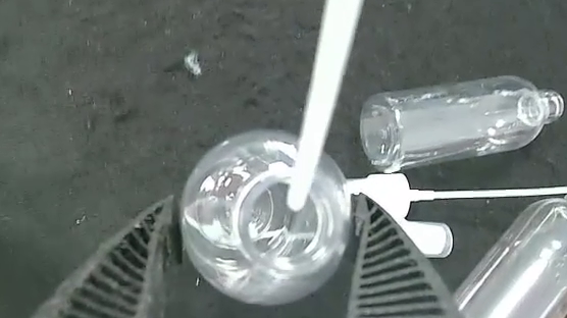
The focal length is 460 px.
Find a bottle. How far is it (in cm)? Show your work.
Location: (474, 118)
Edge pixels: (457, 83), (467, 157)
Size in the image = sqrt((467 - 457)^2 + (157 - 83)^2) = 75 px
Real size ≈ 4.1 cm
Distance = focal length * real size / size in the image = 460 * 4.1 / 75 = 25.1 cm
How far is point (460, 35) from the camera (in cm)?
29.1
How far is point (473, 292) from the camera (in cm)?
23.3
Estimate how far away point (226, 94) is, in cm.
25.9
